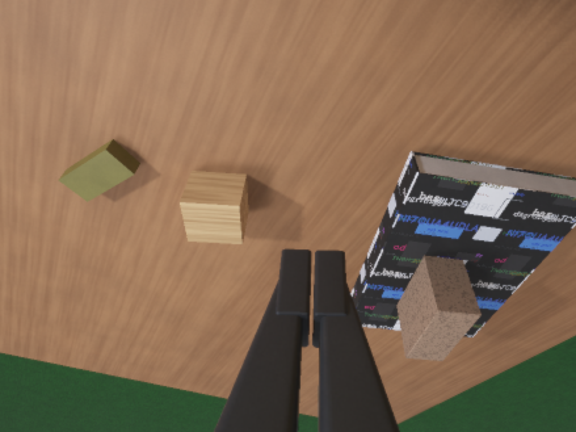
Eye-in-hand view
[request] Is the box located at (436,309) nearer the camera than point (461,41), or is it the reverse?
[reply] Point (461,41)
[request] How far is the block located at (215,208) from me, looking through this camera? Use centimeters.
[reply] 28.0 cm
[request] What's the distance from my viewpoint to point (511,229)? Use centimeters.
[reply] 29.1 cm
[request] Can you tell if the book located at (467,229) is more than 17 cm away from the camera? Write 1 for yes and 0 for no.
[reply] 1
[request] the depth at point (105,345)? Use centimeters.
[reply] 50.9 cm
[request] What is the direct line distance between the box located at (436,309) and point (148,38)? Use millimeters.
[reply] 264 mm
